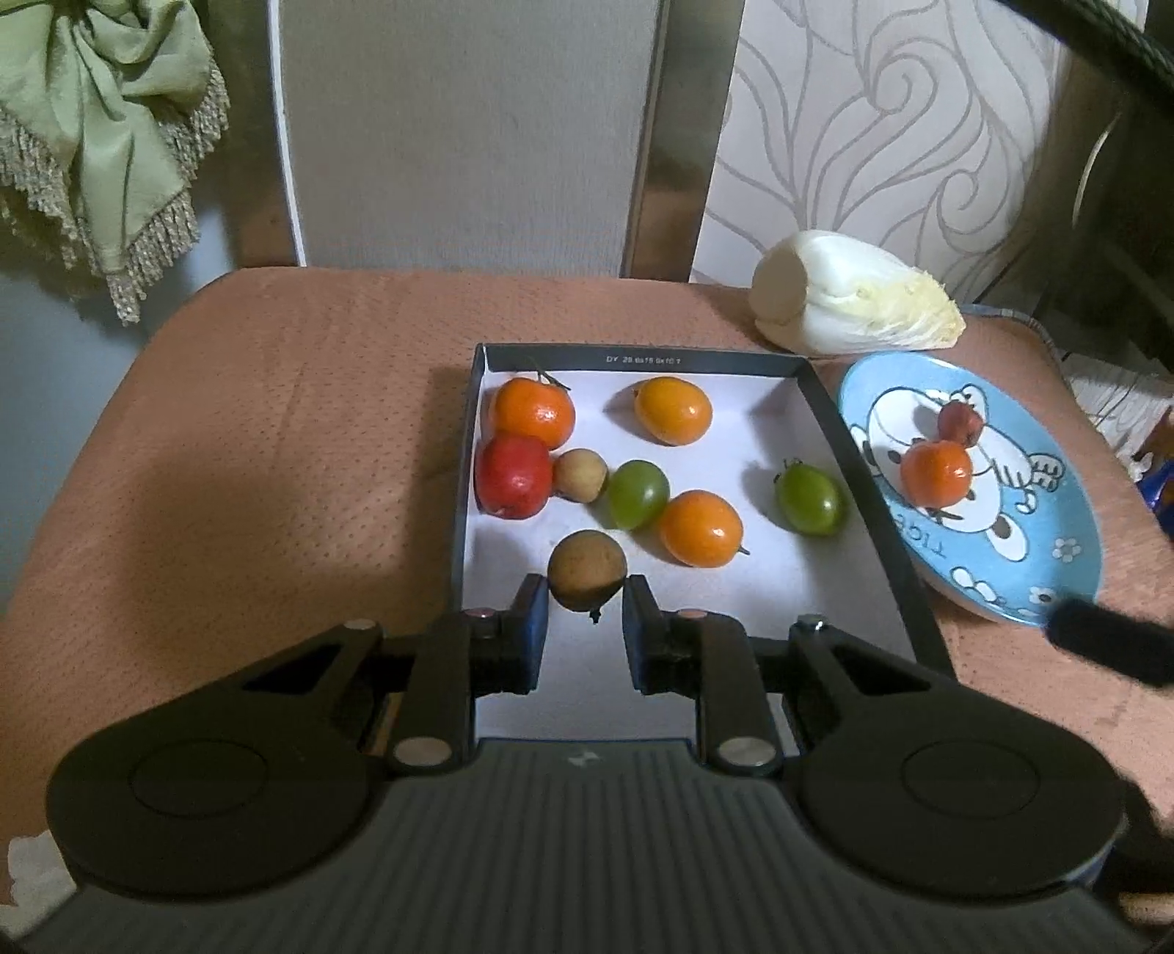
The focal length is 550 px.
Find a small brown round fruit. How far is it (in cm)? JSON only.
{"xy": [580, 472], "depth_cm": 22.6}
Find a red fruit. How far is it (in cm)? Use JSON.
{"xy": [515, 472], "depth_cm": 21.3}
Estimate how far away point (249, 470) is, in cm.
23.1
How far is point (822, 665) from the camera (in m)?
0.078
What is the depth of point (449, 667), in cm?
8.0
